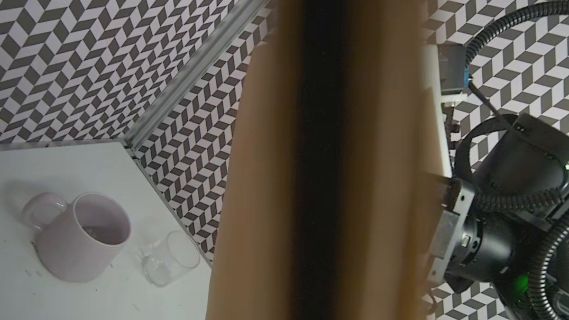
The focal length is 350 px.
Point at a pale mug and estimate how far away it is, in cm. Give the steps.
Position in the image: (82, 246)
Edge pixels: (40, 193), (109, 263)
Size in pixels = sqrt((109 - 40)**2 + (263 - 193)**2) = 98 px
True size ~ 13.1 cm
Distance = focal length * true size / size in pixels = 350 * 13.1 / 98 = 46.8 cm
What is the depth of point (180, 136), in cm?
81.4
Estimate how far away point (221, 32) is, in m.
0.728
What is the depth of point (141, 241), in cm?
67.8
